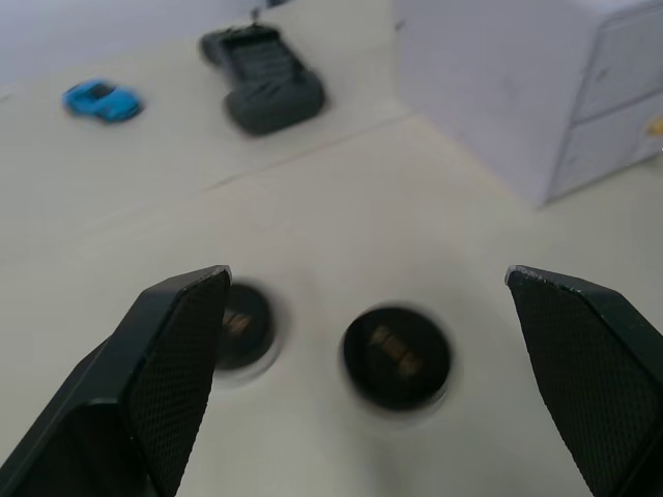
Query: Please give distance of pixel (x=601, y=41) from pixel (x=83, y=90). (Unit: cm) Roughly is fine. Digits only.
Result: 45
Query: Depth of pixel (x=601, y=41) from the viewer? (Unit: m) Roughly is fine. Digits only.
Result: 0.19
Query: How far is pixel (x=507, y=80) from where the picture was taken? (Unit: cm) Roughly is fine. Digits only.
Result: 25
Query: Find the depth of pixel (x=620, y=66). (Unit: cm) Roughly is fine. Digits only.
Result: 20
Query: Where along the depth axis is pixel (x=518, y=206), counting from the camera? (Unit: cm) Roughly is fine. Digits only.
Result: 28
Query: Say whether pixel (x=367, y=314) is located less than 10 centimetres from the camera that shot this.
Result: no
